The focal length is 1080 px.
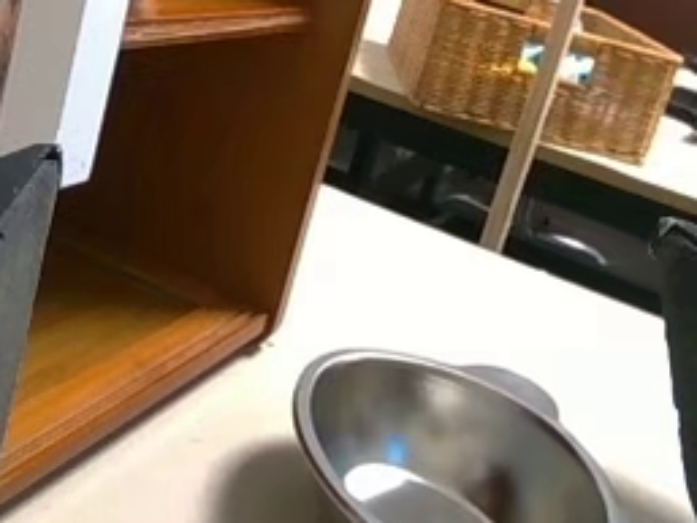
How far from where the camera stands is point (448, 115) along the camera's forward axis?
3.735 ft

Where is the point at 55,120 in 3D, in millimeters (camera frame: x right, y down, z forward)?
(-76, -37, 271)

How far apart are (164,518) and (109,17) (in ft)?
0.69

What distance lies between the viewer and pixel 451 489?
0.46 metres

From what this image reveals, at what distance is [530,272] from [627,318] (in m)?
0.07

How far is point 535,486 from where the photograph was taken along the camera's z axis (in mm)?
445

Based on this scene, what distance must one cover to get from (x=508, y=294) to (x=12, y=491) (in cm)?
40.9

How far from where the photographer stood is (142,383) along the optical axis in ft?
1.47

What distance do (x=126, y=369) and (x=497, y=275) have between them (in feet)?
1.17

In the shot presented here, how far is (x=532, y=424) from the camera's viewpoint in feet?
1.49

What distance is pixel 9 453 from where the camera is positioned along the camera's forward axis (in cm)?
37.8

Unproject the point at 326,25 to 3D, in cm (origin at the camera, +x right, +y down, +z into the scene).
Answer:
(-1.0, -10.6, 46.9)

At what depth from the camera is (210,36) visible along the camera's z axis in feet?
1.25

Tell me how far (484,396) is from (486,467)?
2.9cm

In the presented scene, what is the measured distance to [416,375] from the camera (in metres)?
0.47

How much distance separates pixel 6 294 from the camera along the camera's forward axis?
0.09 metres

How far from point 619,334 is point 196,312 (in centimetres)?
31.3

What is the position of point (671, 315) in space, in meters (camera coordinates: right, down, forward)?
(0.033, 0.005, 0.113)
